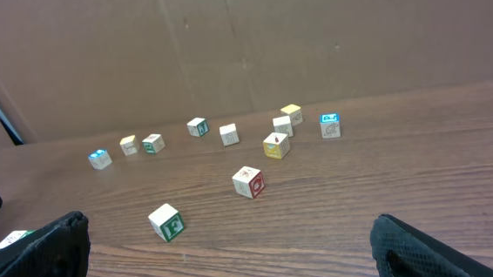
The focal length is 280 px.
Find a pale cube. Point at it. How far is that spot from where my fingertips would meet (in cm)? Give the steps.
Where the fingertips would meet: pixel (236, 228), depth ≈ 9.5 cm
Pale cube: pixel (166, 221), depth ≈ 34.8 cm
Ahead = object depth - fingertip depth = 34.8 - 9.5 = 25.3 cm
Right of the fingertips ≈ -8.7 cm
Down from the fingertips ≈ 8.5 cm
Total distance = √(ahead² + right² + down²) = √(25.3² + (-8.7)² + 8.5²) = 28.1 cm
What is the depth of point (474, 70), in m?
0.51
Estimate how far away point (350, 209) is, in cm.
32.7
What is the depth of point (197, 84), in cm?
65.5
